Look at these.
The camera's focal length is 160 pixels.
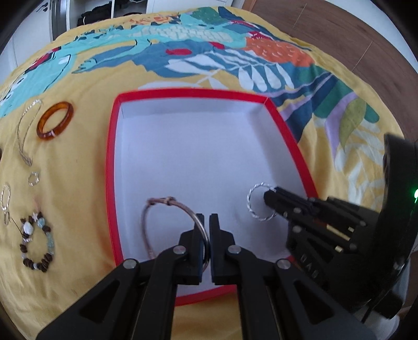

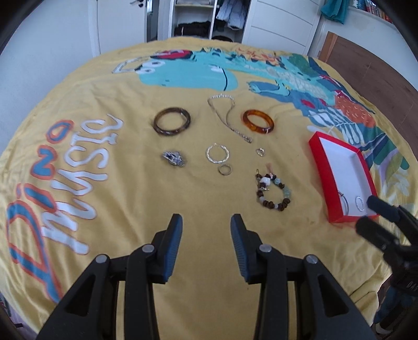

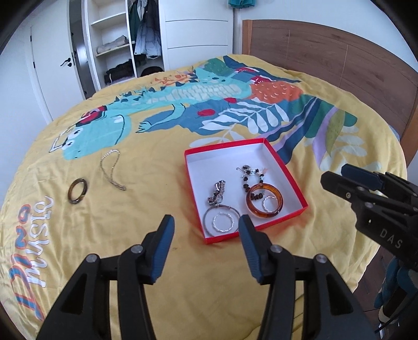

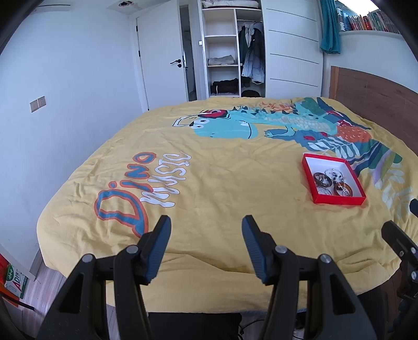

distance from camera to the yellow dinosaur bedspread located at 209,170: 521 mm.
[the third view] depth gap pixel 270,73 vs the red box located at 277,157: 349 mm.
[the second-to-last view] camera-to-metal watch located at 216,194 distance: 311 mm.
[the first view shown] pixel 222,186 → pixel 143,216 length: 85 mm.
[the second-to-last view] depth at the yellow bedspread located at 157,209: 300 mm.
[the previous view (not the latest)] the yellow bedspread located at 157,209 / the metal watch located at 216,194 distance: 121 mm.
